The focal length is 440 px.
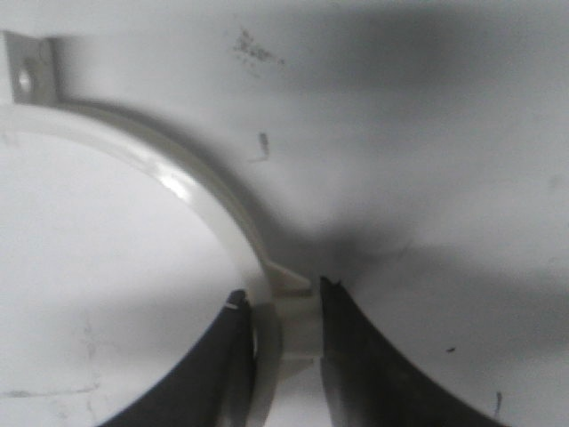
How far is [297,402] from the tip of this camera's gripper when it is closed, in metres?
0.044

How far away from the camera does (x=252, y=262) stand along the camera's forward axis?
0.362 ft

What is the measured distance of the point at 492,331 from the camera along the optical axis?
0.466 feet

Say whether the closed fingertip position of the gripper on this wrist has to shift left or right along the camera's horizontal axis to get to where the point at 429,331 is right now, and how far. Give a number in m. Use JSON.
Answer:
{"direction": "right", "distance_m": 0.044}

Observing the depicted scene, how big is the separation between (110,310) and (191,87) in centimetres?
7.2

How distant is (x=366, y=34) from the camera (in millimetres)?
118

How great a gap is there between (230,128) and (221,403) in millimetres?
76

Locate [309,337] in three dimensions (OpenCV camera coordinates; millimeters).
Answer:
(7, 34, 111)

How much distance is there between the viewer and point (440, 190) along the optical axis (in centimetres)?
13.0

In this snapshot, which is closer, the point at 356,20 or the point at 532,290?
the point at 356,20

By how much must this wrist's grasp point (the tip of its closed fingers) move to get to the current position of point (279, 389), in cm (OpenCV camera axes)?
(-0.4, 2.7, 2.3)

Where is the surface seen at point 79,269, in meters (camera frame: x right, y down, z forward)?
(-0.060, 0.020, 0.131)

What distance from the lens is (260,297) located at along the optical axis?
10.9 cm

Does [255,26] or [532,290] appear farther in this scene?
[532,290]

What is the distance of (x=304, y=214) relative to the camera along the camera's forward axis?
0.129m

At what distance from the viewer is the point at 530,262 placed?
137 mm

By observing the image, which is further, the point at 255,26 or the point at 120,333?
the point at 120,333

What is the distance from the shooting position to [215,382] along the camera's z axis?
0.073 metres

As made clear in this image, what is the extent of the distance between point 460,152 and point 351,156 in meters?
0.032

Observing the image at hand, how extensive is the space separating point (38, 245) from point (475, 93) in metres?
0.132

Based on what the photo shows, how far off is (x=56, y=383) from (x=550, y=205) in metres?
0.163

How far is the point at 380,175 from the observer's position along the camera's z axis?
128mm

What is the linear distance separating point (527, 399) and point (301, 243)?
96mm

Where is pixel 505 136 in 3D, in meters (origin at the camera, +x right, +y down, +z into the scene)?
(0.064, -0.019, 0.127)

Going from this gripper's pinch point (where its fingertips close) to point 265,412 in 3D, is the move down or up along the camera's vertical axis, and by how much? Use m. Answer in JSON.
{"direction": "down", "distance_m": 0.020}
